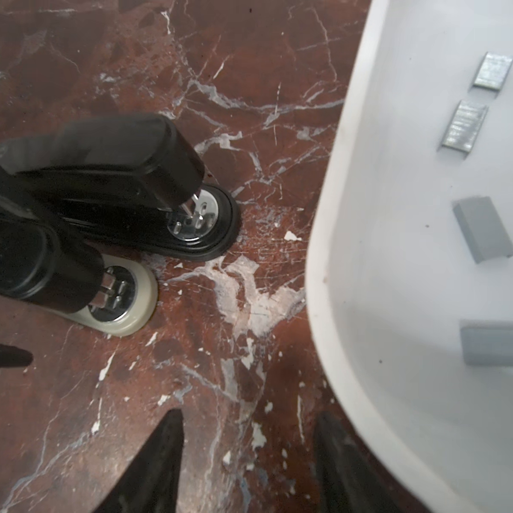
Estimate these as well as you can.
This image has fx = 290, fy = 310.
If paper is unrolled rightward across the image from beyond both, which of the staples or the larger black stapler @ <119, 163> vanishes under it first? the larger black stapler
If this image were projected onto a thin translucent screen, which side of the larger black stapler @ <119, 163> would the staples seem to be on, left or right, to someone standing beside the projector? right
